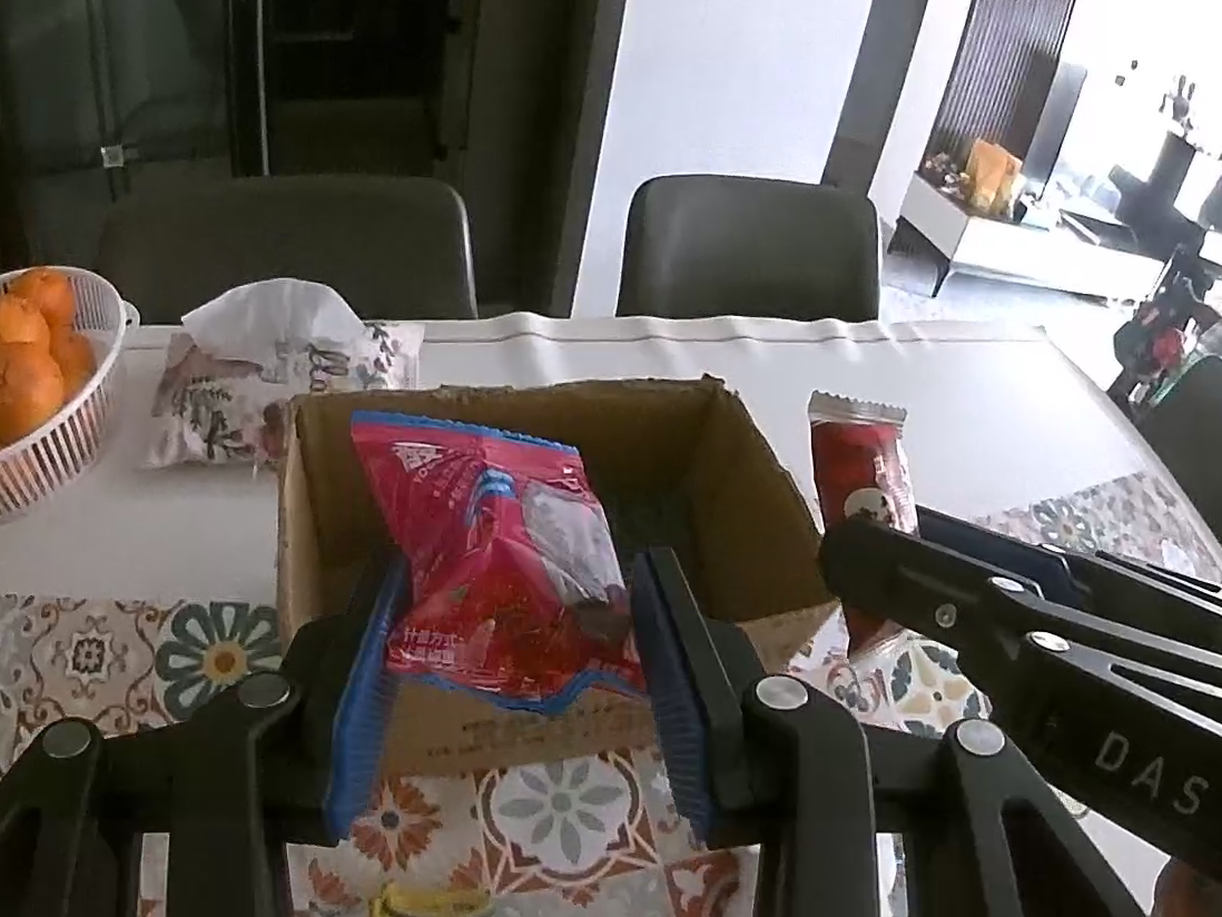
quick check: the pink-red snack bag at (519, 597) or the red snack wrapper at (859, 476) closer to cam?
pink-red snack bag
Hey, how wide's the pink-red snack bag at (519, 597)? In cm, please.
3.7
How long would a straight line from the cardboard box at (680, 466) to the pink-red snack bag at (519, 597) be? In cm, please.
31.3
